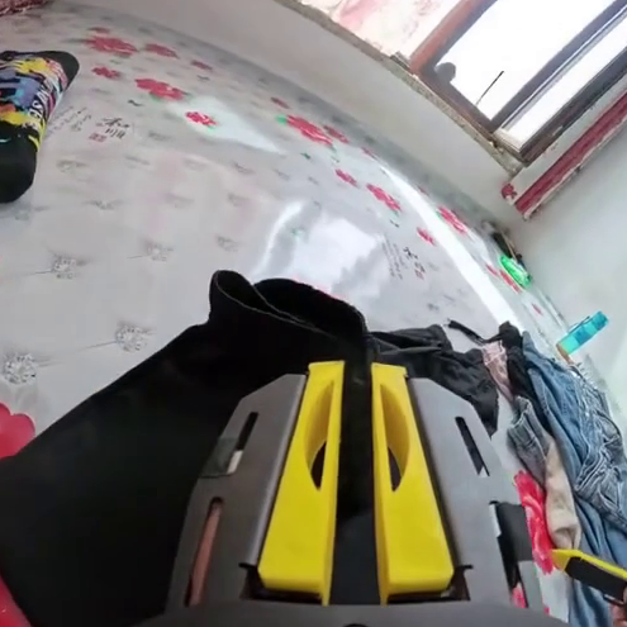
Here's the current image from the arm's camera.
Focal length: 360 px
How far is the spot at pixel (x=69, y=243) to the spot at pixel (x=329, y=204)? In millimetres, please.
Best guess: 538 millimetres.
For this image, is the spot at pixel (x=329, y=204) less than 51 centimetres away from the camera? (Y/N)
N.
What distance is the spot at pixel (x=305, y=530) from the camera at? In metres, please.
0.064 metres.
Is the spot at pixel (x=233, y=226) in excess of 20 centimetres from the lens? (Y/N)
Y.
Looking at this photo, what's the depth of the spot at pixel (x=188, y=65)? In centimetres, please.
Approximately 97.5 centimetres.
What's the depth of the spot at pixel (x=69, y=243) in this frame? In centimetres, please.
Maybe 34.0 centimetres.
